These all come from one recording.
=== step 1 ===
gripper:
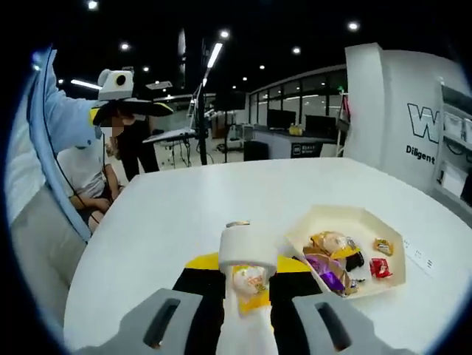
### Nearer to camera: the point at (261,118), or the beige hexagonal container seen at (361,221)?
beige hexagonal container seen at (361,221)

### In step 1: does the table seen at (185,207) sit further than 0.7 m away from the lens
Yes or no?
No

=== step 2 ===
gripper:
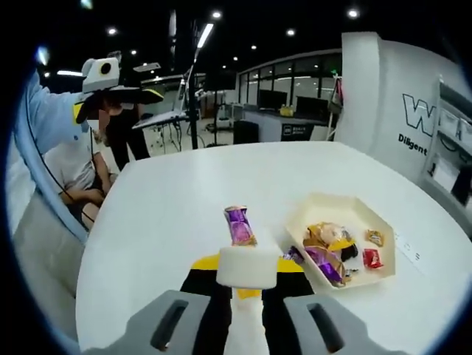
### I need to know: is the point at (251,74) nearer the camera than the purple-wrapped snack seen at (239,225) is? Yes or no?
No

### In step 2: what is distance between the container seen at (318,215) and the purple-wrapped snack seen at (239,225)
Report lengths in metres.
0.15

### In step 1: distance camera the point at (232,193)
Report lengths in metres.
0.39

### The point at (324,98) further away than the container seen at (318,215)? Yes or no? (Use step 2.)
Yes

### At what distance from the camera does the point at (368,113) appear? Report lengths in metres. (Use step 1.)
1.57

